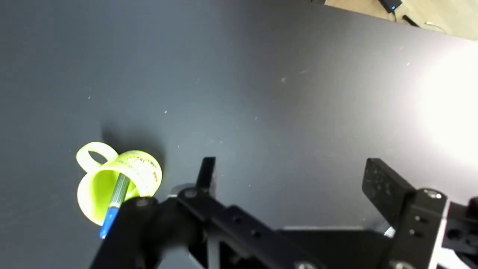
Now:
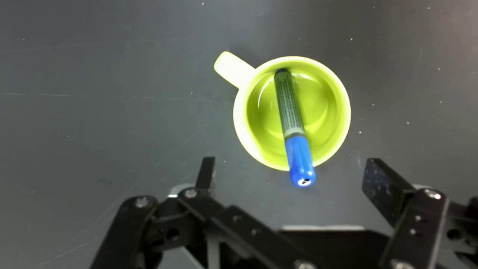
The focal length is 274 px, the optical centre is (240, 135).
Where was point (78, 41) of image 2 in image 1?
out of view
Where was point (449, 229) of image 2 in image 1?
on the gripper
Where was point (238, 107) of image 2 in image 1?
[83, 184]
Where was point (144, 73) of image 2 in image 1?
[36, 128]
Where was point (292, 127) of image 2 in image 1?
[114, 202]
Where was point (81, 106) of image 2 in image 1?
out of view
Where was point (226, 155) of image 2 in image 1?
hidden
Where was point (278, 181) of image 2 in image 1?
hidden
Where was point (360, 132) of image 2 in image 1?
hidden
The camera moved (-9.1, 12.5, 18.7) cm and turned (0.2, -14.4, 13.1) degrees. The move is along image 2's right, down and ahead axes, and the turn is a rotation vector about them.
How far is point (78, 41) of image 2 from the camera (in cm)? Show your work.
Same point in image 1: out of view, so can't triangulate
Depth by eye ≈ 32.8 cm
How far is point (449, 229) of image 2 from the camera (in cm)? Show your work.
Same point in image 1: it moves with the camera, so can't triangulate
Depth by eye ≈ 11.3 cm
